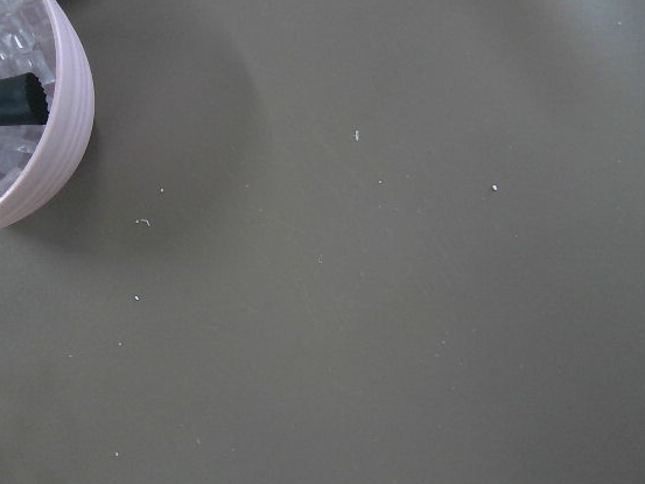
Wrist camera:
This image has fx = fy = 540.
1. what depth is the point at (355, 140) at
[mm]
Roughly 376 mm
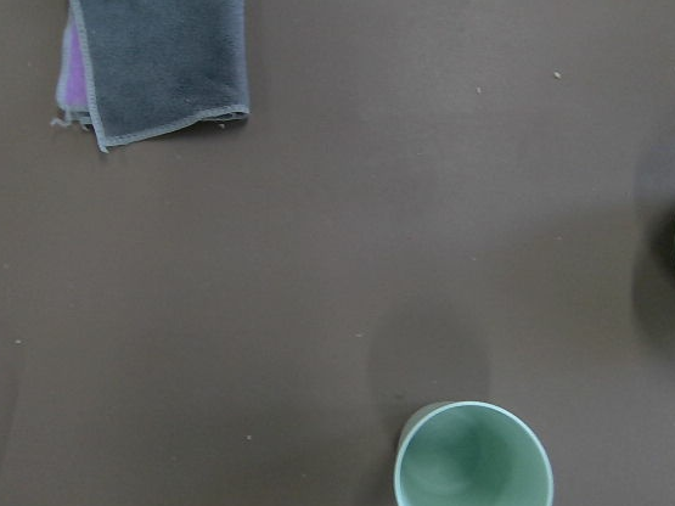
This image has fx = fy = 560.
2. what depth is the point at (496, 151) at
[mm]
Roughly 386 mm
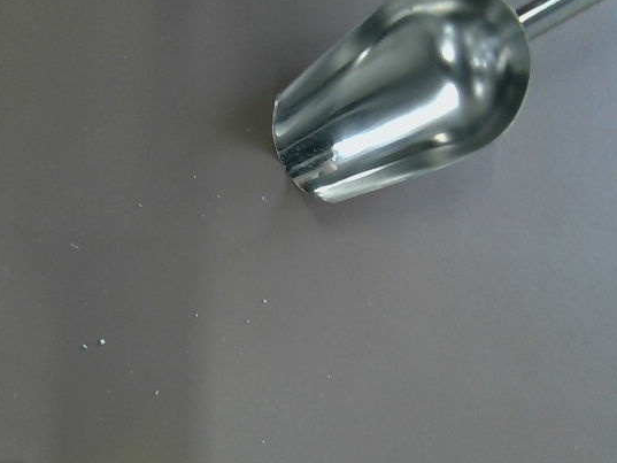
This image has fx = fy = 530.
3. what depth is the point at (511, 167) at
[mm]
Roughly 340 mm
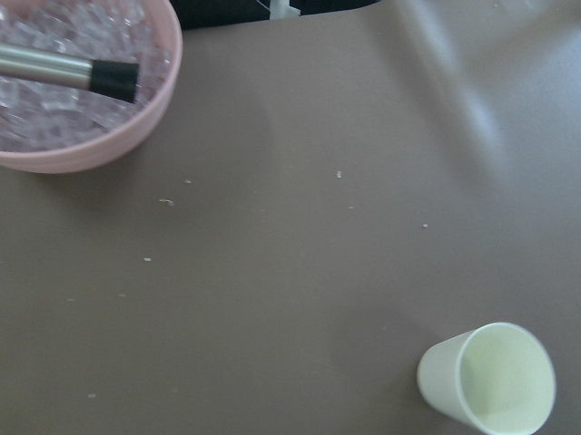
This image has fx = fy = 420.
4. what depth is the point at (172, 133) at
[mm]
Roughly 434 mm
